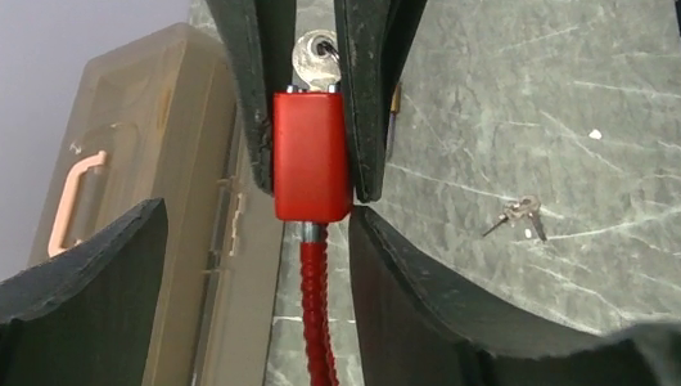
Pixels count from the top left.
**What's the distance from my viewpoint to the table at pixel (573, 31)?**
I'd estimate 55.9cm.

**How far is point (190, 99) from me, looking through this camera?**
57.7cm or so.

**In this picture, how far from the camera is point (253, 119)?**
13.3cm, roughly.

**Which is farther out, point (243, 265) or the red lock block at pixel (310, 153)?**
My answer is point (243, 265).

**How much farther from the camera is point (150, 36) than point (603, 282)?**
Around 12.5cm, I think.

